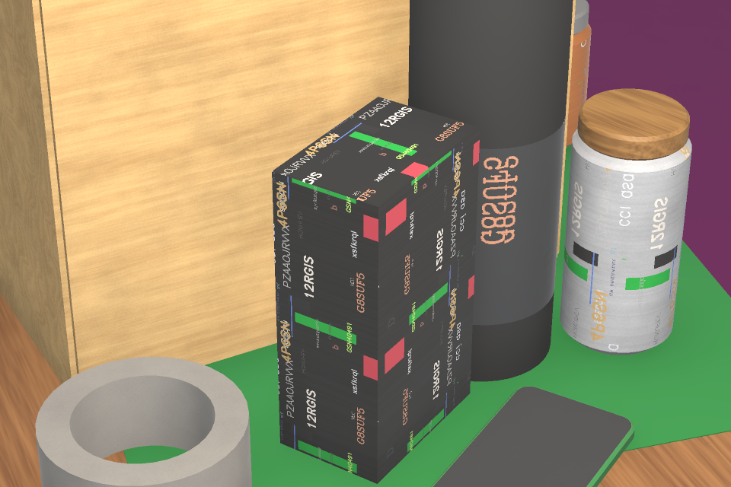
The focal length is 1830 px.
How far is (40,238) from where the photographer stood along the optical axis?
1.022 metres

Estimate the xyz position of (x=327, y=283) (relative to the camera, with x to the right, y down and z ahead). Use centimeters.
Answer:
(-2.0, 2.1, 93.7)

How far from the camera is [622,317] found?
1067 mm

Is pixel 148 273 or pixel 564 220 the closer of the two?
pixel 148 273

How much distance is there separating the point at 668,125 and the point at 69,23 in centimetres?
33.5

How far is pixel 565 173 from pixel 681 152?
24.9 centimetres

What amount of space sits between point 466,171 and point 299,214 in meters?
0.098

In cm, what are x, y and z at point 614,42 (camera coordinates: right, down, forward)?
(44.8, -36.2, 328.2)

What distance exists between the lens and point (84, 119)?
0.961 metres

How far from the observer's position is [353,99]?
3.414 feet

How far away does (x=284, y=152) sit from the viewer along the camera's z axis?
1034mm

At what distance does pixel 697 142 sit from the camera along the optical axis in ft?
9.722

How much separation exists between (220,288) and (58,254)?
10.6 centimetres

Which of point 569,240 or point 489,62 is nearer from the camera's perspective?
point 489,62

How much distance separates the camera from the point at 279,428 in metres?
1.028

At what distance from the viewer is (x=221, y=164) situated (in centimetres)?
101.7

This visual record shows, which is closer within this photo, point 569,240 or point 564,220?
point 569,240

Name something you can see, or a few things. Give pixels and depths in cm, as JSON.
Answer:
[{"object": "jar", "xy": [625, 220], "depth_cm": 103.2}]
